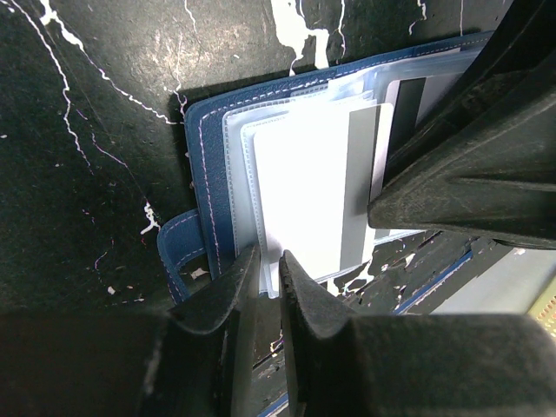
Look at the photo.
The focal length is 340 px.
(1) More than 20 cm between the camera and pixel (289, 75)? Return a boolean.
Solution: False
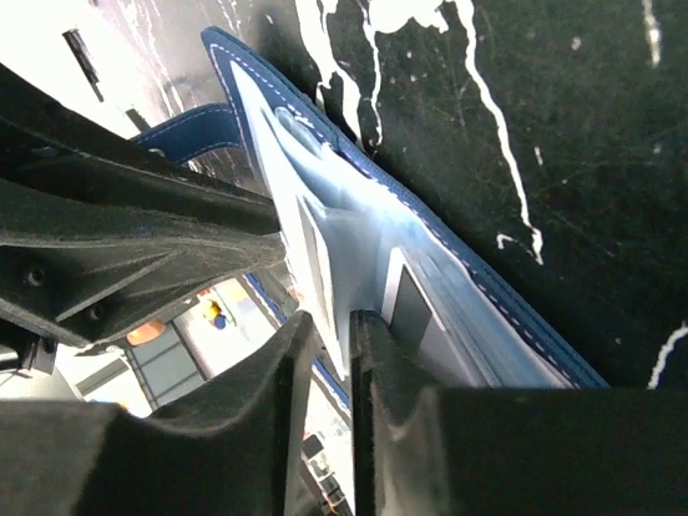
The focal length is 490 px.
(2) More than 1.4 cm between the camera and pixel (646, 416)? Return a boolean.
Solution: True
